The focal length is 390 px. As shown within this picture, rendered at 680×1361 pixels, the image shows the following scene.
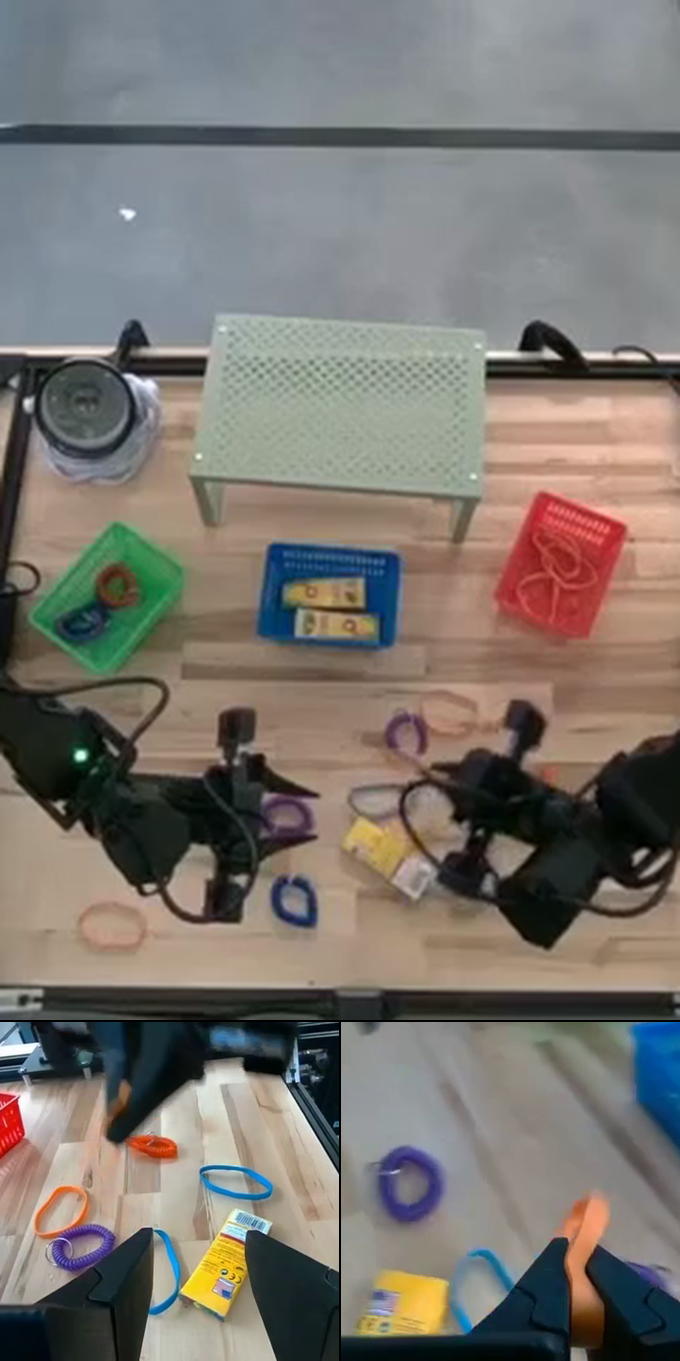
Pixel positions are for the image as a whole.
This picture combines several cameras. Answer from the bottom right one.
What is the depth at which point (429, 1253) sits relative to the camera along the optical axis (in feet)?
0.782

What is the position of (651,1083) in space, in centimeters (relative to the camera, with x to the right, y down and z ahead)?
(10.7, -8.2, 28.6)

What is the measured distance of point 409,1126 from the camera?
0.305m

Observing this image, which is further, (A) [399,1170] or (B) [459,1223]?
(A) [399,1170]

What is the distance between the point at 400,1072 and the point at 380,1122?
6.4 cm

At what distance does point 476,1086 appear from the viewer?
1.092 feet

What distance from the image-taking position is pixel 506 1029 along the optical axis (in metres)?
0.387

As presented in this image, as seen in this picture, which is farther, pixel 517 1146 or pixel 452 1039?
pixel 452 1039

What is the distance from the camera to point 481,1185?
268 millimetres

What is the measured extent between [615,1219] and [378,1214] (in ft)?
0.497

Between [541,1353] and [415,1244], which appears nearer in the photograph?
[541,1353]

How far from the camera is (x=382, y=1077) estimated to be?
0.343 m

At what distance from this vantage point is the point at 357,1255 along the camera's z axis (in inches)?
9.40

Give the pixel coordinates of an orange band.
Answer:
(587,1236)

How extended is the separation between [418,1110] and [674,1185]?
0.665ft

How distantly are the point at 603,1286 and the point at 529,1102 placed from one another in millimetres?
262

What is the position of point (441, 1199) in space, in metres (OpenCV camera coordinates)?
(-0.044, 0.005, 0.262)

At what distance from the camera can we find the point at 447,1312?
0.216 meters
